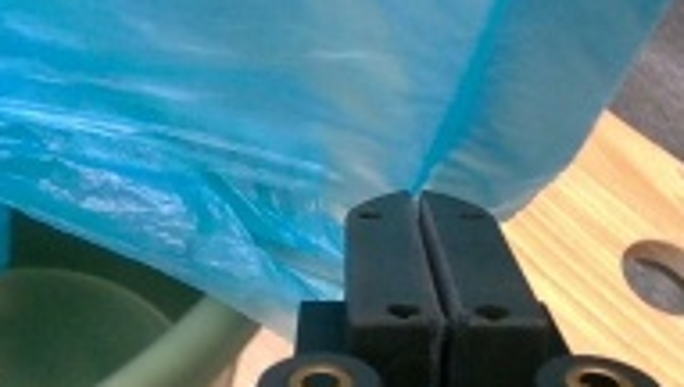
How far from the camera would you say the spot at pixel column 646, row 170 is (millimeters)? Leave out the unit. 466
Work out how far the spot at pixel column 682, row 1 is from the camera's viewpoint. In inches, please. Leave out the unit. 69.5
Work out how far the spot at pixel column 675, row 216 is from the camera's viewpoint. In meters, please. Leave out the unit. 0.443
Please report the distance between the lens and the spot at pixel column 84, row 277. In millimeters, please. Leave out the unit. 360
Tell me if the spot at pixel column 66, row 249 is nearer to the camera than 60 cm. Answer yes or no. Yes
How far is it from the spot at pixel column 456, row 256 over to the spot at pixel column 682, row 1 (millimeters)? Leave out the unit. 1885
